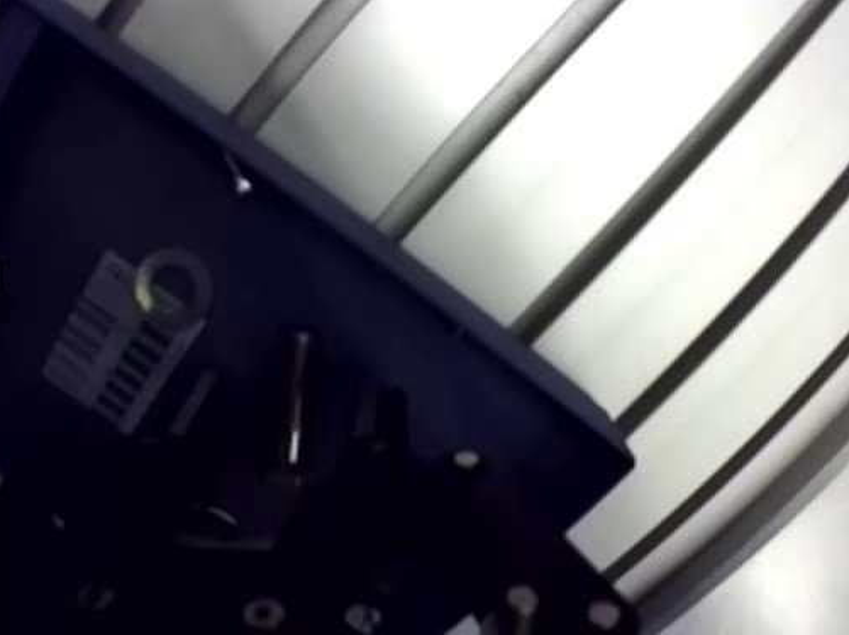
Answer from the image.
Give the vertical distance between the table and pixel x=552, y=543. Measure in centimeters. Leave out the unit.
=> 9.2
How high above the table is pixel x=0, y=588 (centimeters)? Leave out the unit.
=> 10.6
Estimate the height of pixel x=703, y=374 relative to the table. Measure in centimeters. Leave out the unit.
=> 0.0
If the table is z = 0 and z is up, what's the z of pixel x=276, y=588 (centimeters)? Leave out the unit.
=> 10.6
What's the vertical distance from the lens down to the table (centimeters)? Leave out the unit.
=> 17.4
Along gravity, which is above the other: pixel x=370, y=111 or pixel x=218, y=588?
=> pixel x=218, y=588
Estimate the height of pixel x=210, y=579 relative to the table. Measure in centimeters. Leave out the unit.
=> 10.2
